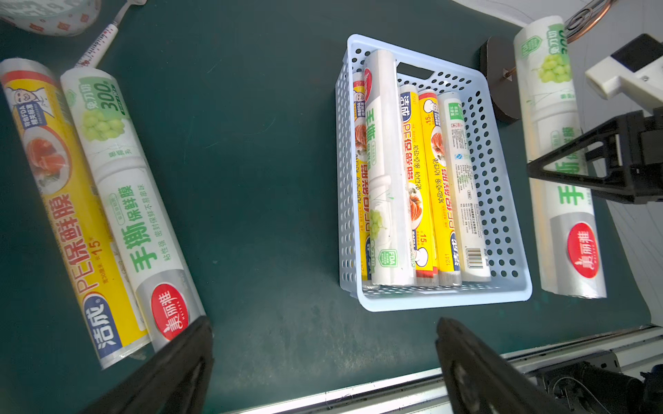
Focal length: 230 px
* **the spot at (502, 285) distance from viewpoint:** 33 centimetres
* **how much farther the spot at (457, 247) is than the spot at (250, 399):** 9 centimetres
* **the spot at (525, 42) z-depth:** 29 centimetres
